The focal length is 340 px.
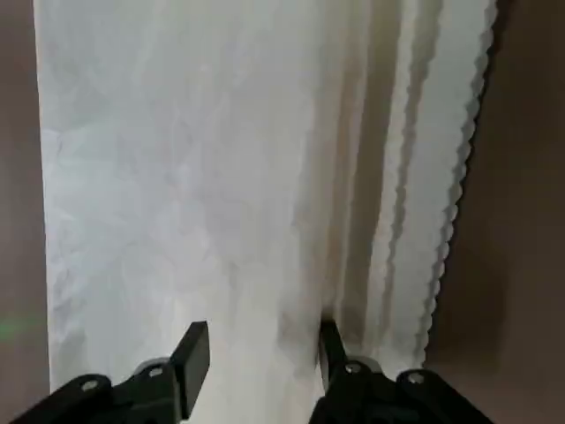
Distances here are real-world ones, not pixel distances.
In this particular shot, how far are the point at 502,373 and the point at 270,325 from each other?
3.90 inches

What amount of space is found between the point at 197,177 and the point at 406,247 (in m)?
0.125

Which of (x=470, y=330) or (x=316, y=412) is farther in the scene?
(x=470, y=330)

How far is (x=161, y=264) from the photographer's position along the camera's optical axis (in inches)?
9.26

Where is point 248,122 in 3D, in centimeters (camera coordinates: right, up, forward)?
(-1.7, 4.5, 16.9)

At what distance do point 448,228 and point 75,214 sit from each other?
31.4 cm

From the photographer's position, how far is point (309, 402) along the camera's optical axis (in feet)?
0.518

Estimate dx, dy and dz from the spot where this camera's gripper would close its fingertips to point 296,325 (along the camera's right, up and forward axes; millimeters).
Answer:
(14, 2, 5)

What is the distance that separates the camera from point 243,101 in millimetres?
170

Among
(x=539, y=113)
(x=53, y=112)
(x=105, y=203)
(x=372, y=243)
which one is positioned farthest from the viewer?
(x=53, y=112)

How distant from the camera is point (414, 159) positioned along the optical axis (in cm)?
12.3

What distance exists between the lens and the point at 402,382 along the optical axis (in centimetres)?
9.9

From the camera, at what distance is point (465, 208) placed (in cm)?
11.8

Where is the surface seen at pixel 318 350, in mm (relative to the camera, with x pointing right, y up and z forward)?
(15, -61, 153)

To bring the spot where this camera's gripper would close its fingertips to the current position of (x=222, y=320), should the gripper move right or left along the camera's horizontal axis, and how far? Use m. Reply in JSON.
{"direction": "left", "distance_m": 0.027}

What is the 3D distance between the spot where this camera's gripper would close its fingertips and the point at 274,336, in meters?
0.018

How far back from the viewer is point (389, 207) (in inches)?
5.12

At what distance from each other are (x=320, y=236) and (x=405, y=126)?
2.19 inches

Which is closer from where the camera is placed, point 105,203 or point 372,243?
point 372,243

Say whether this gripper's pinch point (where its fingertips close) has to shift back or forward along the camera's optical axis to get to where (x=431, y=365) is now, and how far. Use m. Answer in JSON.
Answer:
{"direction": "back", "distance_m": 0.025}

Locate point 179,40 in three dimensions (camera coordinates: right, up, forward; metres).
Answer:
(-0.061, 0.102, 0.200)

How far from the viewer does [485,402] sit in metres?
0.120

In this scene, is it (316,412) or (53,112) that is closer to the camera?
(316,412)

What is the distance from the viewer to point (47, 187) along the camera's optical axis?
1.117ft

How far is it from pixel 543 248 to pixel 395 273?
1.86 inches

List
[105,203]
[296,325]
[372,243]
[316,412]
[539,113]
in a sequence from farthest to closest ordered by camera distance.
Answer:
[105,203] → [296,325] → [372,243] → [539,113] → [316,412]
